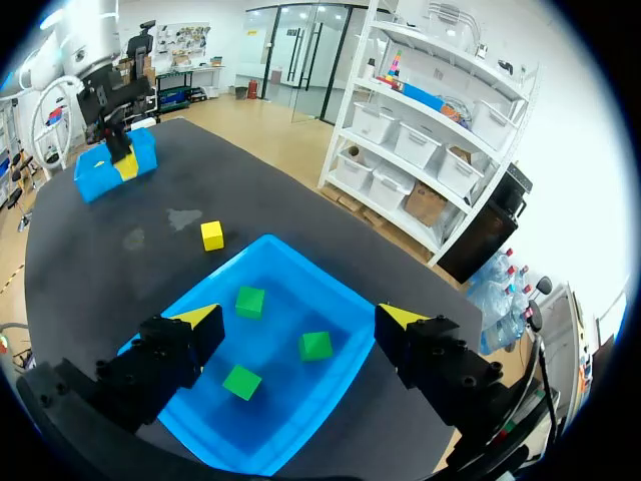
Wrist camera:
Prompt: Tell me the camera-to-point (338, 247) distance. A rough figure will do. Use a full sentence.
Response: Relative to the camera, point (338, 247) sits at a depth of 365 mm.

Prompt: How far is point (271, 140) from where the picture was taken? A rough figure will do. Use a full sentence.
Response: The camera sees point (271, 140) at a depth of 2181 mm.

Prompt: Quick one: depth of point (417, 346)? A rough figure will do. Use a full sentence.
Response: From where the picture was taken, point (417, 346) is about 67 mm away.

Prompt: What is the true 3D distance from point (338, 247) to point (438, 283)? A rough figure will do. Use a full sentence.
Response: In the real scene, point (338, 247) and point (438, 283) are separated by 217 mm, point to point.

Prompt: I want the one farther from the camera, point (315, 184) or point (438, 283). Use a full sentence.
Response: Of point (315, 184) and point (438, 283), the one with the larger depth is point (315, 184).

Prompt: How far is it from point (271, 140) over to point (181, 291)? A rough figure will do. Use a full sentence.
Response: Measured point to point, point (271, 140) and point (181, 291) are 2249 mm apart.

